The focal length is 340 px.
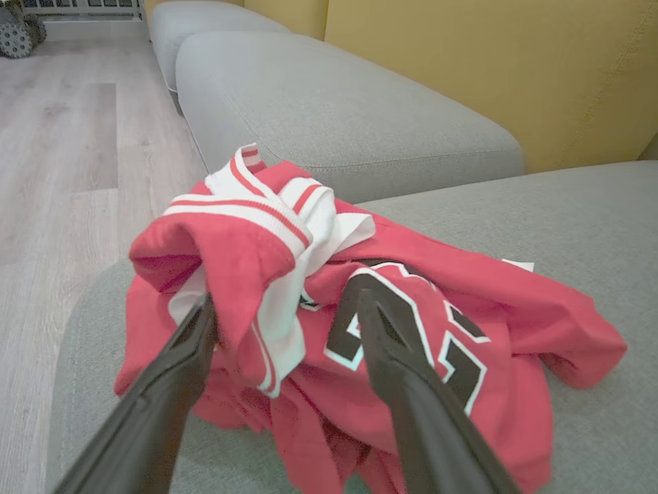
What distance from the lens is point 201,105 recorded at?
937mm

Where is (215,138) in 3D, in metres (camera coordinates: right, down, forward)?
(-0.278, -0.267, 0.821)

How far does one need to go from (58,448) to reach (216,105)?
785 mm

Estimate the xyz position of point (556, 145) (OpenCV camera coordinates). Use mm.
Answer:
(443, -199, 727)

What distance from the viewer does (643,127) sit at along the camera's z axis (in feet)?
2.385

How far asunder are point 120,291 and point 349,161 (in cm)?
39.4

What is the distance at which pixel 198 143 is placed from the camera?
103.4 cm

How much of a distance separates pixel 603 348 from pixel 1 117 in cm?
208.7

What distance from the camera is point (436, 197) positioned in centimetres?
47.4

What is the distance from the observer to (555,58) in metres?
0.695

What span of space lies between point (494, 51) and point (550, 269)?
63.9 centimetres

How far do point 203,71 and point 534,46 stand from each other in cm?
81.1

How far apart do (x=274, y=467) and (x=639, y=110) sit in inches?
34.85

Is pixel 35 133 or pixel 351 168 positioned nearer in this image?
pixel 351 168

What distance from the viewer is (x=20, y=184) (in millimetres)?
985

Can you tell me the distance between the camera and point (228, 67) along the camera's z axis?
901mm

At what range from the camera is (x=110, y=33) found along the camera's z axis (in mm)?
2795

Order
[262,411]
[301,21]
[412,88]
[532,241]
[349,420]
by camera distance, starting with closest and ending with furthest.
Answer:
1. [349,420]
2. [262,411]
3. [532,241]
4. [412,88]
5. [301,21]

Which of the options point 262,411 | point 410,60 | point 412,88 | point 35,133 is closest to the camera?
point 262,411

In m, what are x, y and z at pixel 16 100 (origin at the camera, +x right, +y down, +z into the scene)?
(-1.563, -0.740, 1.520)

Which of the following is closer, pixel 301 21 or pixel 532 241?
pixel 532 241

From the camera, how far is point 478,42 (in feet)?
2.747

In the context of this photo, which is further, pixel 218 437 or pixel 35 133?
pixel 35 133
